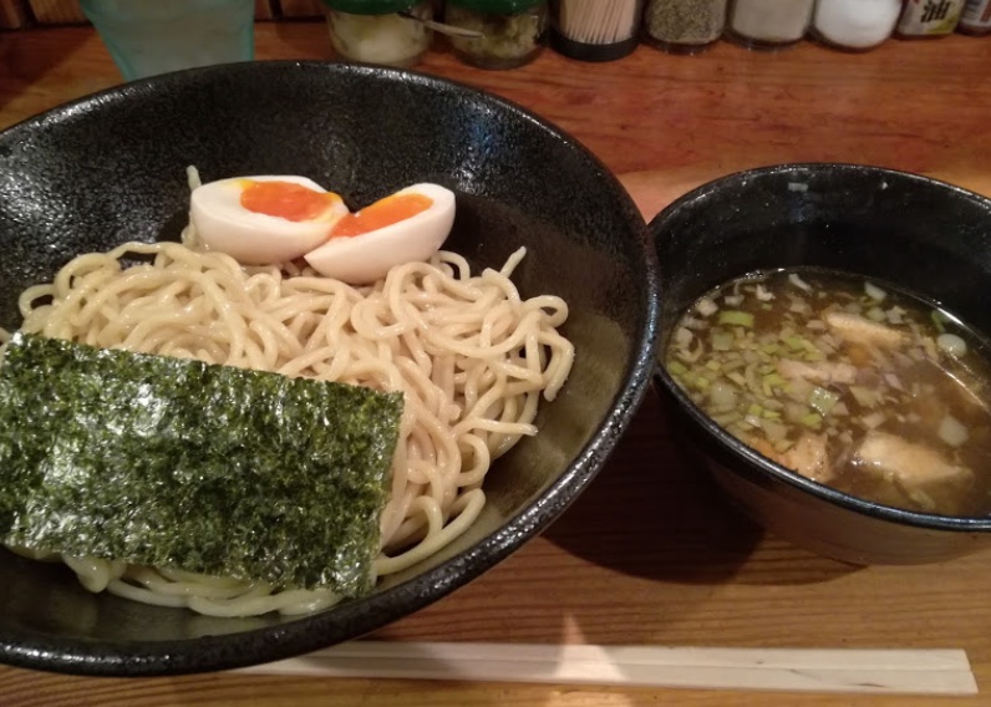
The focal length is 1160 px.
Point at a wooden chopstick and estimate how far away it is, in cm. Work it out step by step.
Pixel: (645, 666)
Edges: (247, 671), (969, 671)
Span in the image = 969 - 247 = 722 px
Real span ≈ 21.5 cm
Depth = focal length × real span / span in the image = 1160 × 21.5 / 722 = 34.5 cm
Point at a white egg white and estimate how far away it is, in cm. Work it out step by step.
Pixel: (257, 227)
Edges: (189, 214), (329, 232)
Span in the image = √((329 - 189)² + (232 - 214)²) = 141 px
Real span ≈ 4.8 cm
Depth = focal length × real span / span in the image = 1160 × 4.8 / 141 = 39.5 cm
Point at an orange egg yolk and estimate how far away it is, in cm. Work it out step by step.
Pixel: (285, 201)
Edges: (240, 196), (336, 201)
Span in the image = √((336 - 240)² + (201 - 196)²) = 96 px
Real span ≈ 3.3 cm
Depth = focal length × real span / span in the image = 1160 × 3.3 / 96 = 39.9 cm
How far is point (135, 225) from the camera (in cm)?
40.8
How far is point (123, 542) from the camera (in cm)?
31.3
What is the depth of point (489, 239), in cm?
40.6
